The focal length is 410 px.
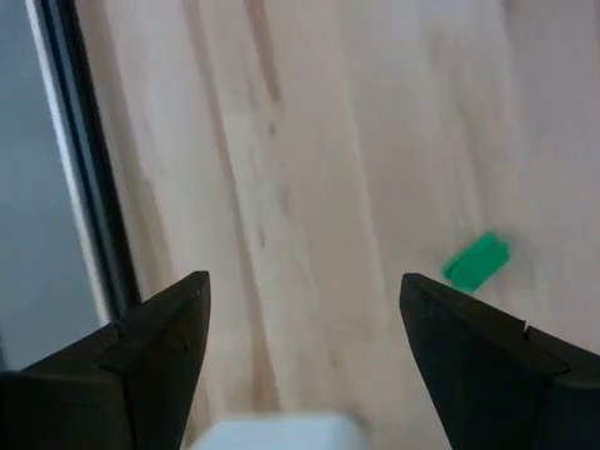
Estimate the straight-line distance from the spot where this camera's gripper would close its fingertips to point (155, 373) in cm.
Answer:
5.2

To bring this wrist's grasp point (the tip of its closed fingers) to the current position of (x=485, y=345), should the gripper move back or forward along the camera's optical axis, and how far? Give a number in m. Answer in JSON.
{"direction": "back", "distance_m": 0.036}

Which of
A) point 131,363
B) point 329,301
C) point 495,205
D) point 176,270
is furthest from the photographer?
point 176,270

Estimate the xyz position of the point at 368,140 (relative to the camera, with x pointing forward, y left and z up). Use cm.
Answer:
(25.7, -4.2, 5.3)

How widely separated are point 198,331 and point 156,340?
2.4cm

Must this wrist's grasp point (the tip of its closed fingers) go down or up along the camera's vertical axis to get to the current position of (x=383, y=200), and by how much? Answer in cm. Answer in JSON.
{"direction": "up", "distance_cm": 3.5}

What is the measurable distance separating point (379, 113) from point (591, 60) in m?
0.114

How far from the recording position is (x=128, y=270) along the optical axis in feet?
0.974

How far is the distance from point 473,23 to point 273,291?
205mm

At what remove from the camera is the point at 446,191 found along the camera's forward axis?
0.824 feet

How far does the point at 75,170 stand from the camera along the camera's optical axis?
282mm

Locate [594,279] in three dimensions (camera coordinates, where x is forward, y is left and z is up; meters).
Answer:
(0.241, -0.168, -0.031)

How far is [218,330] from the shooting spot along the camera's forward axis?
0.964 feet

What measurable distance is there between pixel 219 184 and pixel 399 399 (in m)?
0.190

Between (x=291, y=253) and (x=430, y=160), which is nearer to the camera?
(x=430, y=160)

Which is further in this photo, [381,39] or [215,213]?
[215,213]

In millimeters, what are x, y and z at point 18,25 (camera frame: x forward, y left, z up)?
(368, 270, 191)

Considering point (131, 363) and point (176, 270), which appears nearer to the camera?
point (131, 363)

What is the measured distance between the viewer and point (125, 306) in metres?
0.291

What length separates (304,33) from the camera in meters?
0.257

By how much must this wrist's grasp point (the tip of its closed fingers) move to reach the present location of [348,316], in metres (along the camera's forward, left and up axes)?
(0.163, -0.029, -0.041)

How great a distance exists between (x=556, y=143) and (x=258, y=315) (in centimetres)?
21.2

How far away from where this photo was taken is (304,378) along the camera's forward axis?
0.285m

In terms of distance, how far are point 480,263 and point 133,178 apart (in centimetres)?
24.0

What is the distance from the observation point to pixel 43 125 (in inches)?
14.84

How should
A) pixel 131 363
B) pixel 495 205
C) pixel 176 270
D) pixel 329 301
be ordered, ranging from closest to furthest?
pixel 131 363 < pixel 495 205 < pixel 329 301 < pixel 176 270

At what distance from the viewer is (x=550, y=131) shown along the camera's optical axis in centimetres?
23.6
